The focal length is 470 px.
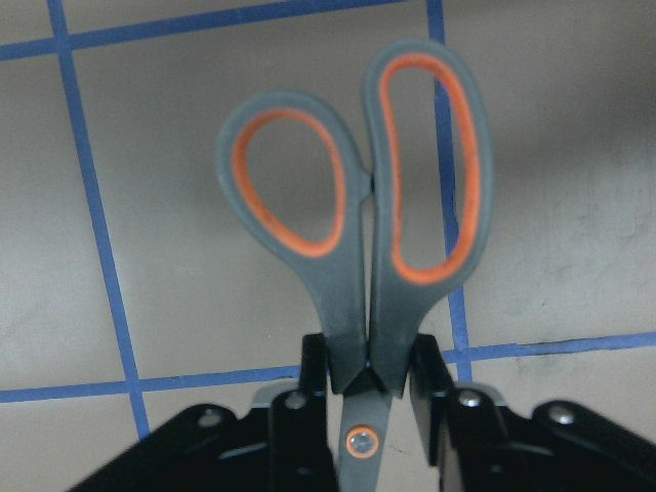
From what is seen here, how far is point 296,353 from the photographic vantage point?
339 mm

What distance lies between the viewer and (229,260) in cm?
33.3

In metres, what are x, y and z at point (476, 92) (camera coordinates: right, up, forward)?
(0.076, 0.081, 0.251)

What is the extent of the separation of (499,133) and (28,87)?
0.323 meters

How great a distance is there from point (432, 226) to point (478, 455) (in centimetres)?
24.3

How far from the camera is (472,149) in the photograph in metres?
0.267

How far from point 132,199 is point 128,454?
26.9 cm

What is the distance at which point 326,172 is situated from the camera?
0.321 metres

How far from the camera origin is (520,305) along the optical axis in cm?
32.6

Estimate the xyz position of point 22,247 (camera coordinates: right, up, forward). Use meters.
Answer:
(-0.224, -0.002, 0.341)

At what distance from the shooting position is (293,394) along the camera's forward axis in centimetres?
11.0

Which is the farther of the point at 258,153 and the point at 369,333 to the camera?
the point at 258,153

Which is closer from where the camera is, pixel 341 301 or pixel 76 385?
pixel 341 301

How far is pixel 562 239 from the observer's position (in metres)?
0.319

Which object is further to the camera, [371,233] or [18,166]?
[18,166]

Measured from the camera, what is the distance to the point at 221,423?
0.102 meters

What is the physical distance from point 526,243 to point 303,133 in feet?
0.550
